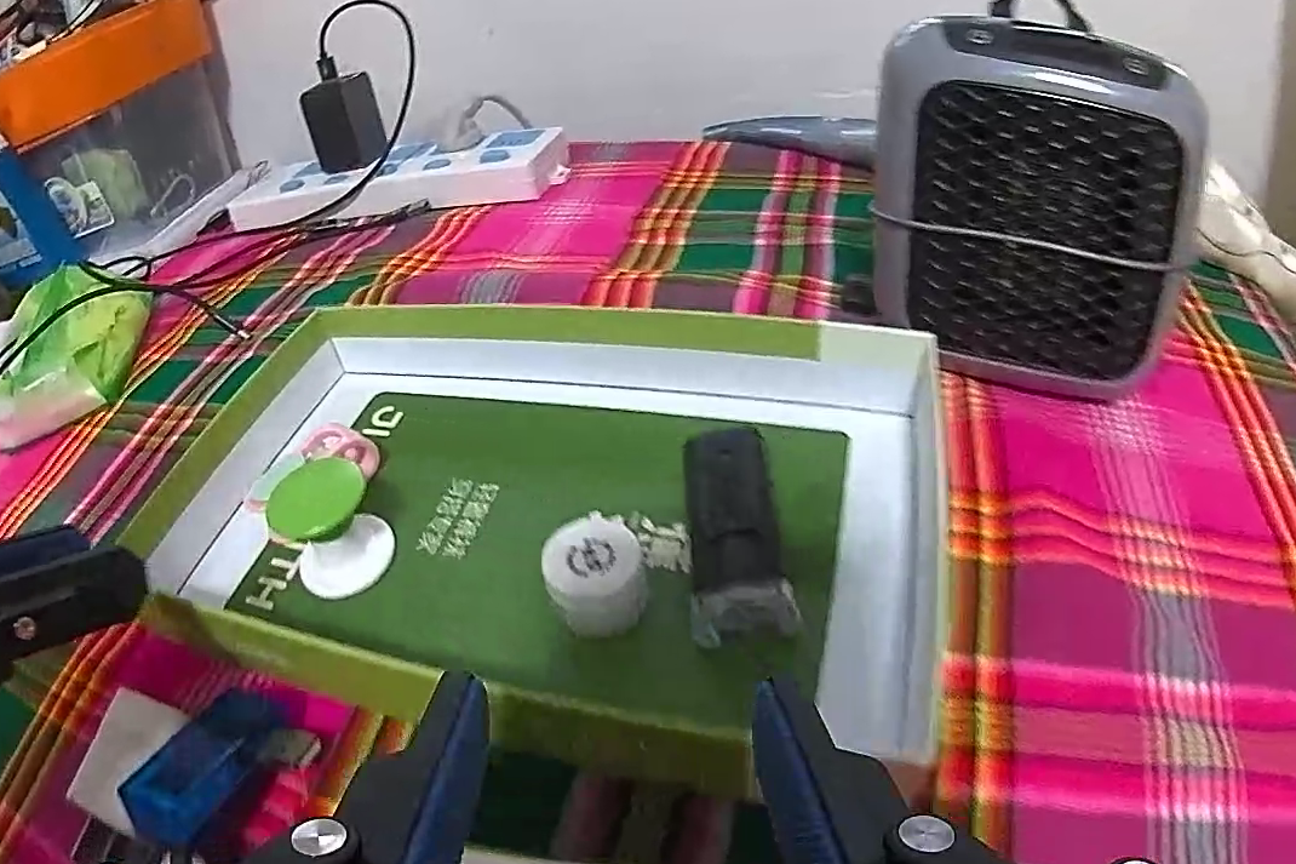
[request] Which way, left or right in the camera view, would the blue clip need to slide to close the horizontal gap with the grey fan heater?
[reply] right
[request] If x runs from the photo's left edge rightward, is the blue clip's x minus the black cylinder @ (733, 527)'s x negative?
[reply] yes
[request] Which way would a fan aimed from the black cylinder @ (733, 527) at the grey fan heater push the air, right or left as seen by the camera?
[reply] right
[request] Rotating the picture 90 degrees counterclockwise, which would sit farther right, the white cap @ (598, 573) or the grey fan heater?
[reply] the white cap
